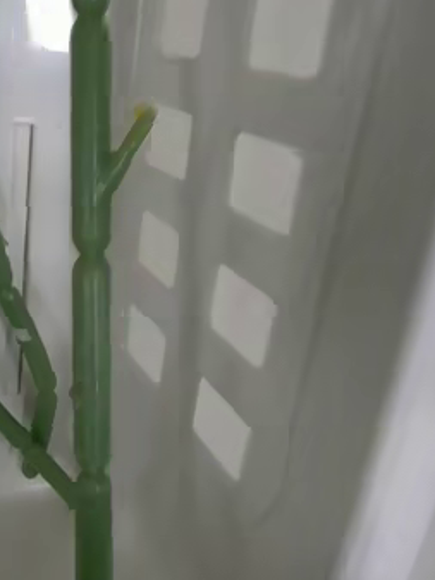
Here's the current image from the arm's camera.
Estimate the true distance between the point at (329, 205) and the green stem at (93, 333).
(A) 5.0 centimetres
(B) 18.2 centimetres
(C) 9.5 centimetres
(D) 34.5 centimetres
C
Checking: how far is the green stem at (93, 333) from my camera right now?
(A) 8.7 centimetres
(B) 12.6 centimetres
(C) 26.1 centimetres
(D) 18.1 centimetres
D
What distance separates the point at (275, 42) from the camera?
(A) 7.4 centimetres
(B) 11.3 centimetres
B
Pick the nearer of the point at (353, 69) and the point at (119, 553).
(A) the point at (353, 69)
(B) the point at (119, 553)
A
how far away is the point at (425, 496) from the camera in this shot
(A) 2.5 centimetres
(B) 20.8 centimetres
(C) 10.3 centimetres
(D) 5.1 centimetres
C
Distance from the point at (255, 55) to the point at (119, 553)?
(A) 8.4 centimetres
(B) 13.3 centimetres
B
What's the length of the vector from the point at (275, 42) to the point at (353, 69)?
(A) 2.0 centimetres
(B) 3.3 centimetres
A
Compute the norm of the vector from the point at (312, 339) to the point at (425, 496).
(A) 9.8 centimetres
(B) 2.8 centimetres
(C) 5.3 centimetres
B
